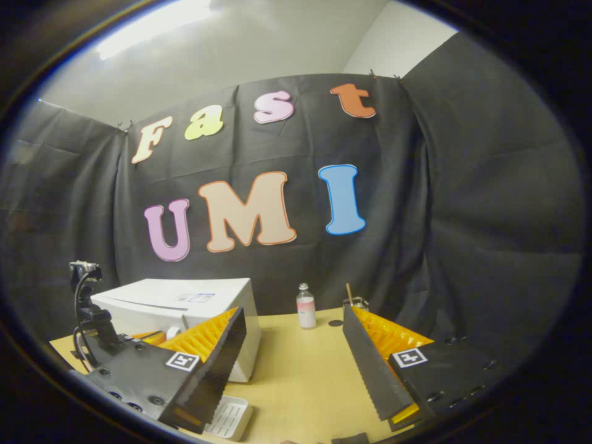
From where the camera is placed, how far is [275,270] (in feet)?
2.457

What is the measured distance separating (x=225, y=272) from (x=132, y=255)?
575mm

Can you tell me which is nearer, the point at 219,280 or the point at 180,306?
the point at 180,306

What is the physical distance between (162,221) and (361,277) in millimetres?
916

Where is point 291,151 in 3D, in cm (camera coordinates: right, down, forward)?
(-1.6, -32.7, 76.8)

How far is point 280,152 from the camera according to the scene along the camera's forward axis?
0.770 meters

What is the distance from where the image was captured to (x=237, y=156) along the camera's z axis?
2.551ft

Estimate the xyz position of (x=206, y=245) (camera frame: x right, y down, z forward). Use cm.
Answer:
(-36.6, 10.6, 75.7)

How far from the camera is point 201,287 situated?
18.81 inches

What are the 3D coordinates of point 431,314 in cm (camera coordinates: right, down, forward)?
(65.4, 49.5, 68.7)

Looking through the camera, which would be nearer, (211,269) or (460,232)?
(460,232)

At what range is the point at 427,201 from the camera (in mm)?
705

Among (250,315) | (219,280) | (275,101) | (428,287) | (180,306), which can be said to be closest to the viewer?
(180,306)

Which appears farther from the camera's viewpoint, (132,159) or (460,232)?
(132,159)

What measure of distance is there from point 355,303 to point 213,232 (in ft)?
2.050

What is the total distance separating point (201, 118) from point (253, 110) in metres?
0.279

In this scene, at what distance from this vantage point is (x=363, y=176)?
0.752 metres

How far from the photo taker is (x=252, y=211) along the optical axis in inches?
29.73

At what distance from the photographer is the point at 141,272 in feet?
2.510

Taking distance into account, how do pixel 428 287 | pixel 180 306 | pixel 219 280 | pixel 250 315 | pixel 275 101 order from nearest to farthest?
pixel 180 306, pixel 250 315, pixel 219 280, pixel 428 287, pixel 275 101

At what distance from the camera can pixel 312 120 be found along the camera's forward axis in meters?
0.775

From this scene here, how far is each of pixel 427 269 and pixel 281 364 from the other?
2.367 feet

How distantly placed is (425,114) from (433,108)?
0.224 ft
